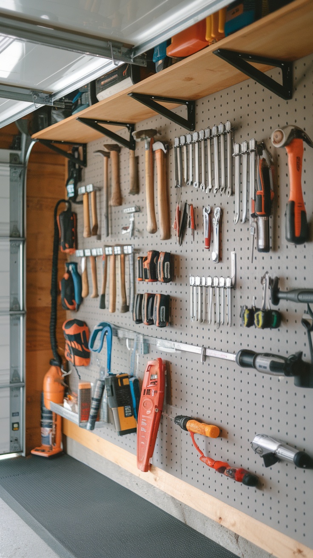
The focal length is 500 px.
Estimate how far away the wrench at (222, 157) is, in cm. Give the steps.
Edge pixels: (221, 122), (222, 193)
Real size across the view ≈ 35.1 cm
Size in the image = √((222 - 221)² + (193 - 122)²) = 71 px
Depth = focal length × real size / size in the image = 500 × 35.1 / 71 = 247.2 cm
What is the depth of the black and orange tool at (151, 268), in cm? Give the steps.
Edge pixels: (151, 250), (149, 282)
Real size across the view ≈ 18.7 cm
Size in the image = √((151 - 149)² + (282 - 250)²) = 32 px
Depth = focal length × real size / size in the image = 500 × 18.7 / 32 = 292.2 cm
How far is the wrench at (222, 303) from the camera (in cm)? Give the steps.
Edge pixels: (222, 276), (221, 325)
Real size across the view ≈ 24.3 cm
Size in the image = √((222 - 221)² + (325 - 276)²) = 49 px
Depth = focal length × real size / size in the image = 500 × 24.3 / 49 = 248.0 cm
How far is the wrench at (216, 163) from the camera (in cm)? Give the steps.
Edge pixels: (215, 125), (216, 193)
Real size across the view ≈ 34.3 cm
Size in the image = √((216 - 215)² + (193 - 125)²) = 68 px
Depth = focal length × real size / size in the image = 500 × 34.3 / 68 = 252.2 cm
